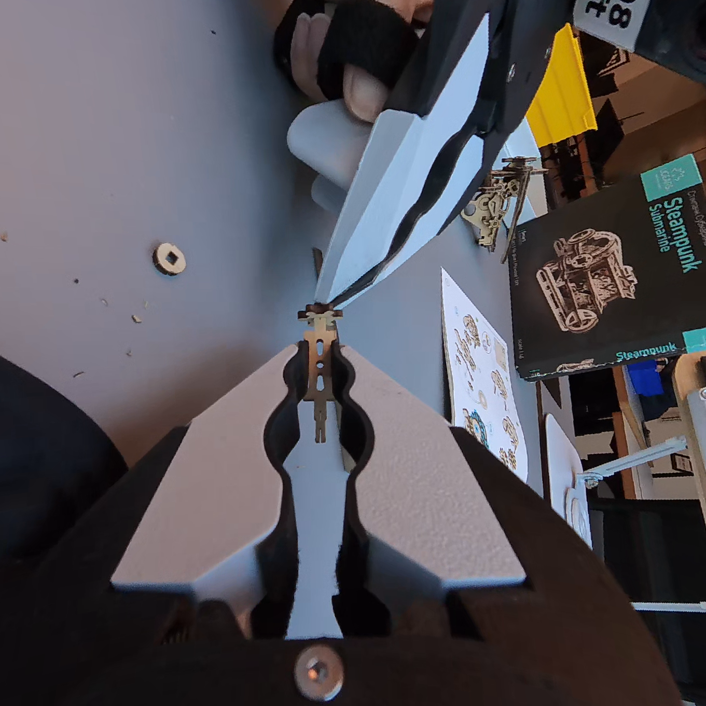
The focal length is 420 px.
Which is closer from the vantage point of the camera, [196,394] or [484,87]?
[196,394]

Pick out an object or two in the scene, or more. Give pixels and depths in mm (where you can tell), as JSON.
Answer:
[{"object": "pale slotted wooden strip", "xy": [321, 369]}, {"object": "partly built wooden model", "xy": [496, 202], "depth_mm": 386}, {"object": "dark kit box", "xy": [625, 272], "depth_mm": 412}, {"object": "small round wooden washer", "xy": [169, 258], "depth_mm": 136}]

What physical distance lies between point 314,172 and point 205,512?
18.8 centimetres

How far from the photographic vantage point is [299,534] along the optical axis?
0.501ft

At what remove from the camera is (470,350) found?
0.335 m

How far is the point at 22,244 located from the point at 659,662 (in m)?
0.149

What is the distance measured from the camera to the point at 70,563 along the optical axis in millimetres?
61

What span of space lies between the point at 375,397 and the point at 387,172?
77mm

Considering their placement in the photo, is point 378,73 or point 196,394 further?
point 378,73

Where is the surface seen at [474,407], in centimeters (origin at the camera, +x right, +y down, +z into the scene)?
(8.4, 4.1, 30.0)

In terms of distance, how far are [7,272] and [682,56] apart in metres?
0.228

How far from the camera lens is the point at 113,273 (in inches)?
4.69

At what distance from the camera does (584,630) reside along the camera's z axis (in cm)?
5.8

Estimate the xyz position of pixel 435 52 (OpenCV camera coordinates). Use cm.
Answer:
(2.4, -8.8, 13.3)

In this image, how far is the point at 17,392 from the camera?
79 millimetres

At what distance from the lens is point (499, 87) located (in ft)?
0.570

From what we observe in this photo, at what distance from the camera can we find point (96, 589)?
0.058 m
